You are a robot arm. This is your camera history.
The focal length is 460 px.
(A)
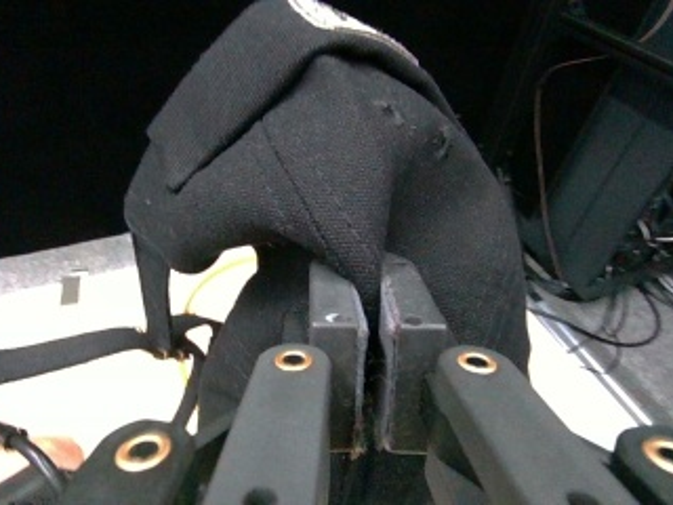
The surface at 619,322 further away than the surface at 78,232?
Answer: Yep.
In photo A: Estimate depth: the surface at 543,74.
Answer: ~1.30 m.
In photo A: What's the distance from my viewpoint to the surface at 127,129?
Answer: ~1.07 m.
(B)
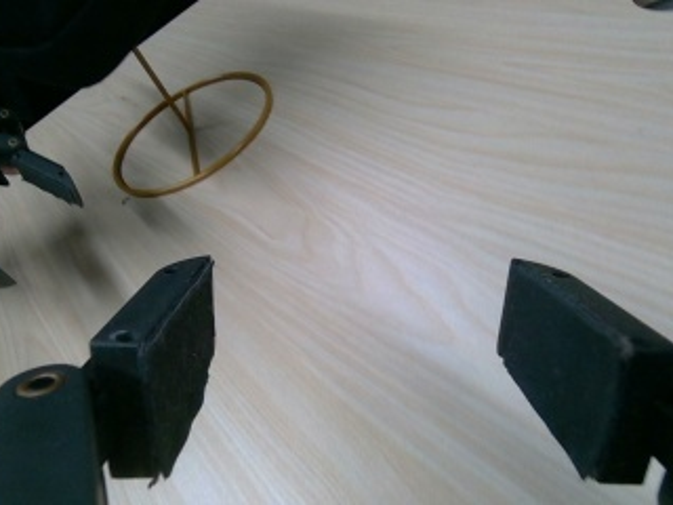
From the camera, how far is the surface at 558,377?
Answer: ~0.08 m.
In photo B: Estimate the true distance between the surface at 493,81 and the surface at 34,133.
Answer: ~0.53 m.
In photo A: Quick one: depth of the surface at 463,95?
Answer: ~1.37 m.
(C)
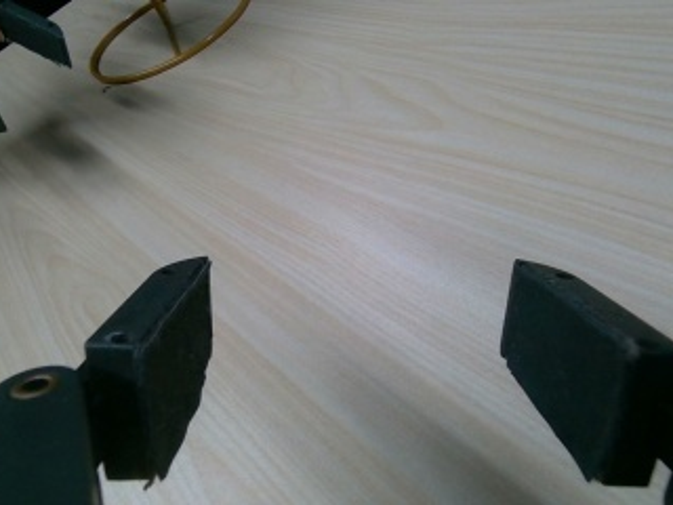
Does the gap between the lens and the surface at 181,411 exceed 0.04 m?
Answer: Yep.
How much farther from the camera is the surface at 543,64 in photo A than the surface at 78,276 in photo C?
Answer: 1.04 m.
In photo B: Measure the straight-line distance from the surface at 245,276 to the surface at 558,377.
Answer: ~0.21 m.
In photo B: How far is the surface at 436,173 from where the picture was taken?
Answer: ~0.27 m.
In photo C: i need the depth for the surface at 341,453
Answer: ~0.14 m.
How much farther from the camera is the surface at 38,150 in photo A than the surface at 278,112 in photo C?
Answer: 0.76 m.
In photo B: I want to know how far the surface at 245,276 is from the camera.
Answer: ~0.27 m.
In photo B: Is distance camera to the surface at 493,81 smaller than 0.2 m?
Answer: Nope.
